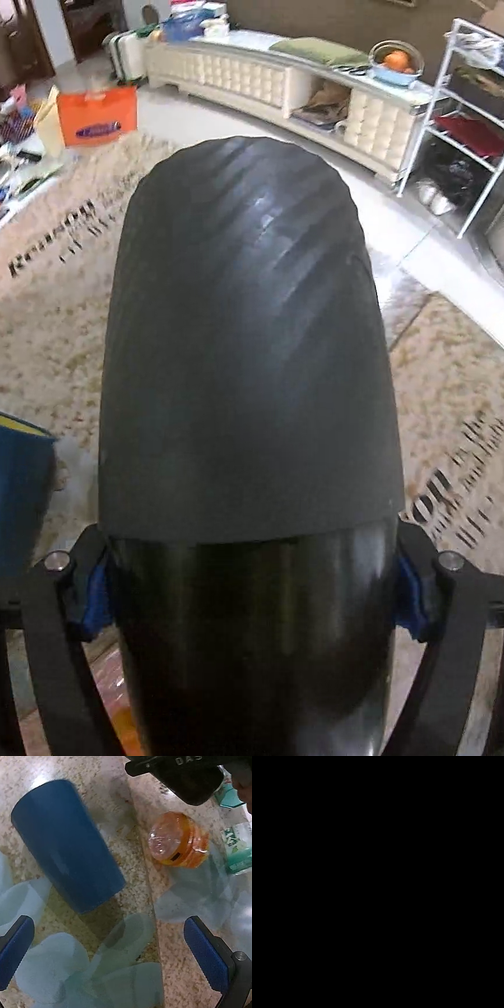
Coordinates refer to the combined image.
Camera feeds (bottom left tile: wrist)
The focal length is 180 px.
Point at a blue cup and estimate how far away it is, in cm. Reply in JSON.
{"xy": [66, 844], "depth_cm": 13.5}
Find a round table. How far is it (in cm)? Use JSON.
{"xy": [4, 768], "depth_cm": 20.3}
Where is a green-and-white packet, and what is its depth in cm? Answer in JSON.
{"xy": [240, 847], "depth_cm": 22.2}
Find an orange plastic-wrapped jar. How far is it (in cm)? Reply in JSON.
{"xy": [176, 838], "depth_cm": 17.2}
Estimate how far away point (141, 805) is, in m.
0.243
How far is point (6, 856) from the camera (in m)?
0.176
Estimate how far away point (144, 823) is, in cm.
23.5
